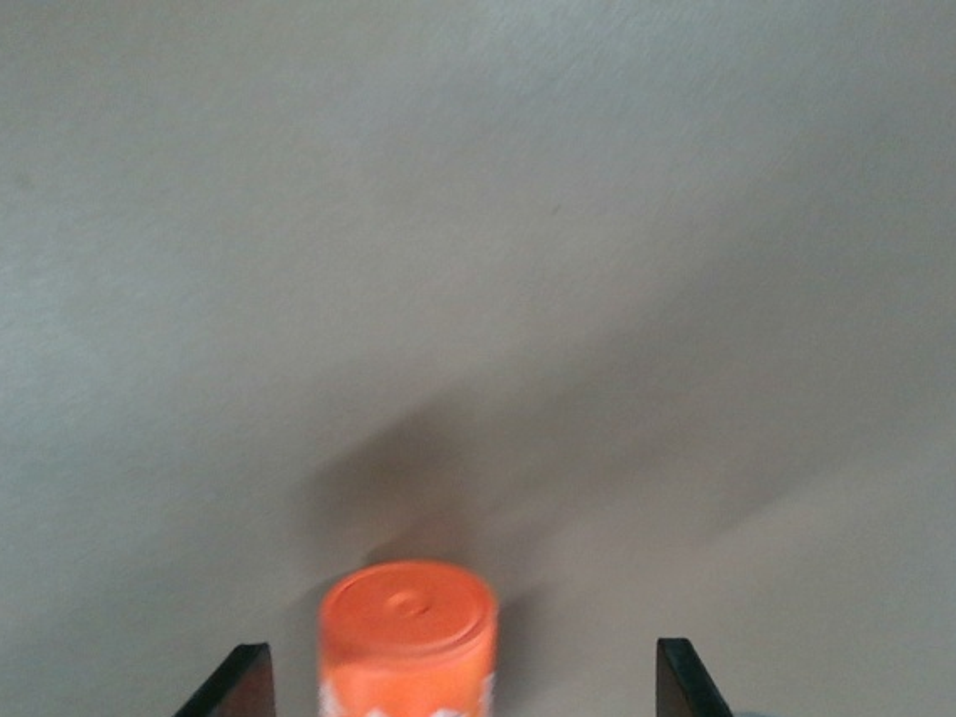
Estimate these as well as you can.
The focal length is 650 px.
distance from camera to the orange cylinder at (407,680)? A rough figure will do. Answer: About 0.16 meters.
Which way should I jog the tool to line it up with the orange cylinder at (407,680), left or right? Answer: Left.
